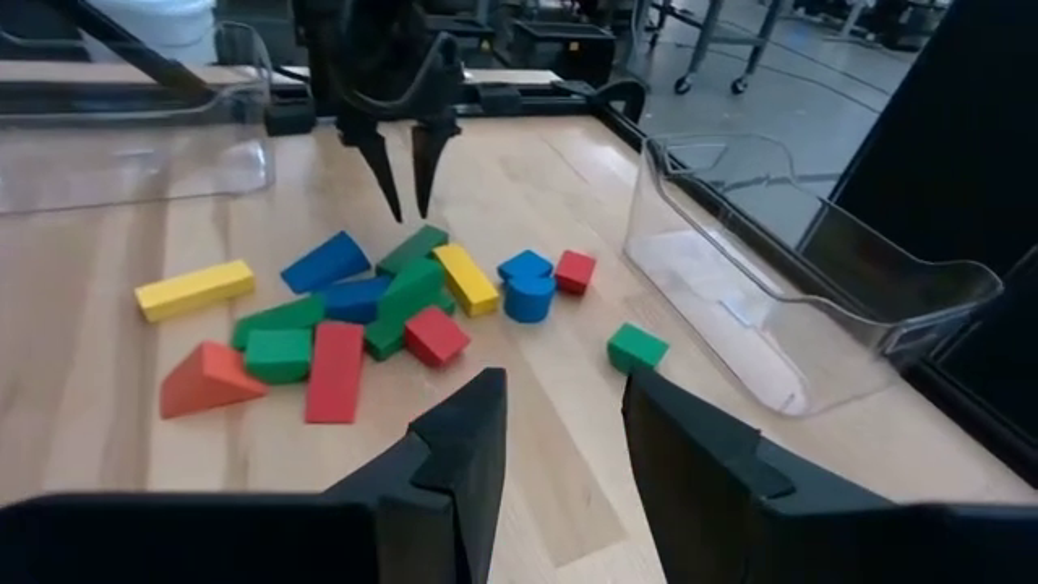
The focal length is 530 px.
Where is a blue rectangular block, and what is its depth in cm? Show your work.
Pixel: (336, 260)
Opposite edges: (288, 283), (359, 248)
Span in the image = √((359 − 288)² + (283 − 248)²) = 79 px
Real span ≈ 6.1 cm
Distance from the camera = focal length × real span ÷ span in the image = 530 × 6.1 ÷ 79 = 40.9 cm
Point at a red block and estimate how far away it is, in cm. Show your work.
Pixel: (333, 390)
Opposite edges: (329, 421), (341, 323)
Span in the image = √((341 − 329)² + (421 − 323)²) = 99 px
Real span ≈ 6.4 cm
Distance from the camera = focal length × real span ÷ span in the image = 530 × 6.4 ÷ 99 = 34.3 cm
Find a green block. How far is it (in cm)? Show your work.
Pixel: (279, 349)
Opposite edges: (245, 356), (310, 356)
Span in the image = 310 − 245 = 65 px
Real span ≈ 3.8 cm
Distance from the camera = focal length × real span ÷ span in the image = 530 × 3.8 ÷ 65 = 31.0 cm
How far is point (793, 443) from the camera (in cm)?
36.7
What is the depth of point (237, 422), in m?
0.31
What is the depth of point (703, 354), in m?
0.42
